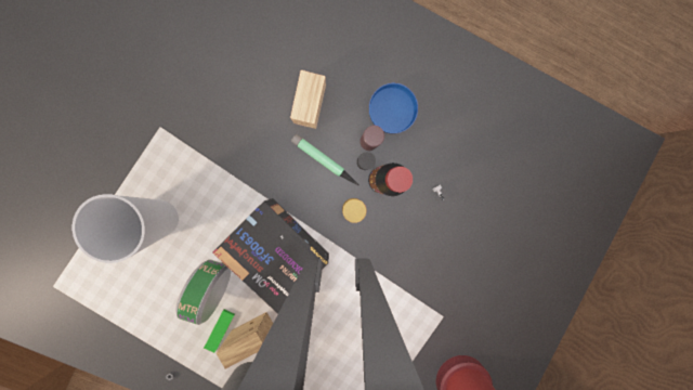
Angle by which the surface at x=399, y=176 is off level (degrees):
0 degrees
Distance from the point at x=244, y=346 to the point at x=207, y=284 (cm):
11 cm
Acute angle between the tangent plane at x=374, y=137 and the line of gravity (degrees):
90 degrees
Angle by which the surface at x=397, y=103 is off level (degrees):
0 degrees
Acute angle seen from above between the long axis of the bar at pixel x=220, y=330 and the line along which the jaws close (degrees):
61 degrees
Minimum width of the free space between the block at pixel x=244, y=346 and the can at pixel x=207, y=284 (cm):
4 cm
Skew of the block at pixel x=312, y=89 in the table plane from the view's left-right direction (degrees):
77 degrees
